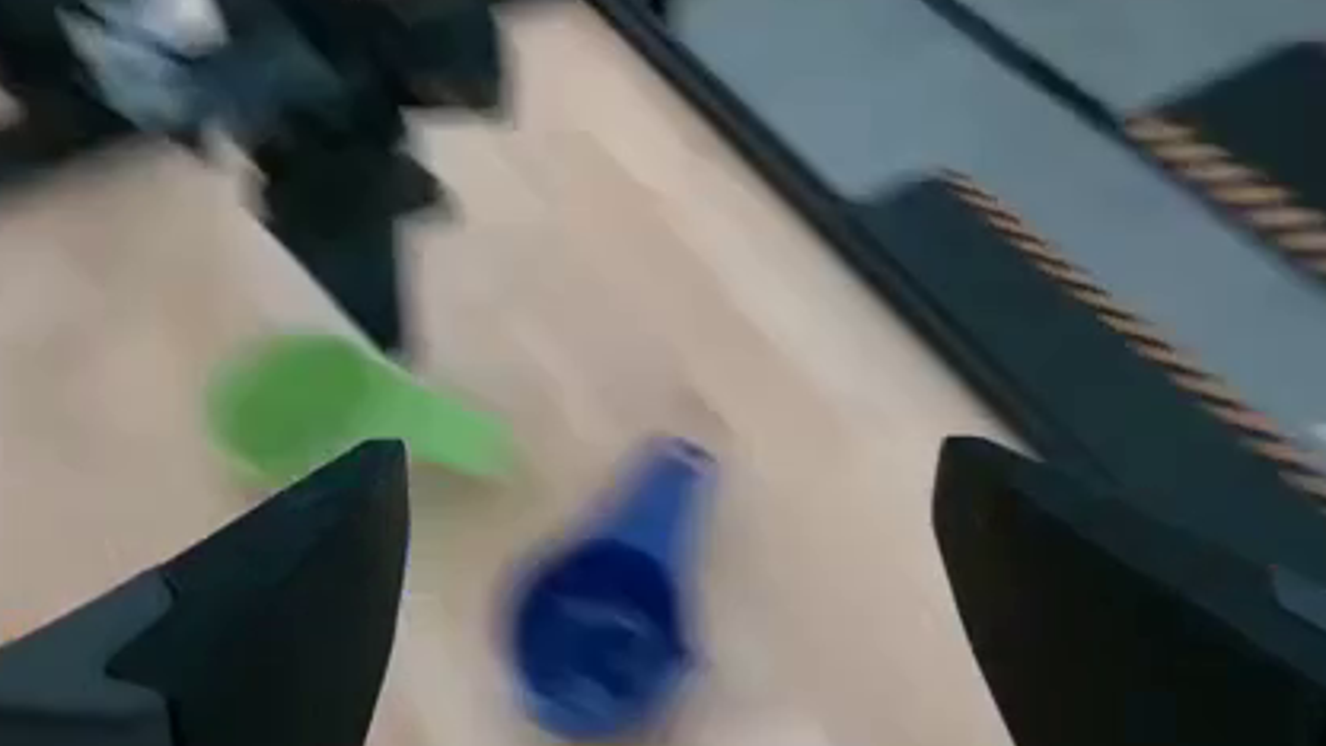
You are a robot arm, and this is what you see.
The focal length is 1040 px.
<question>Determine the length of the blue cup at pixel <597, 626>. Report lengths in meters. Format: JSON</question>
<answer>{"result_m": 0.098}</answer>
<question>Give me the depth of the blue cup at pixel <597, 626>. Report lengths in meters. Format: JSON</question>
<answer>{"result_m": 0.425}</answer>
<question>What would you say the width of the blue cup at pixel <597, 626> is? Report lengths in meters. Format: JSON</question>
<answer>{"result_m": 0.063}</answer>
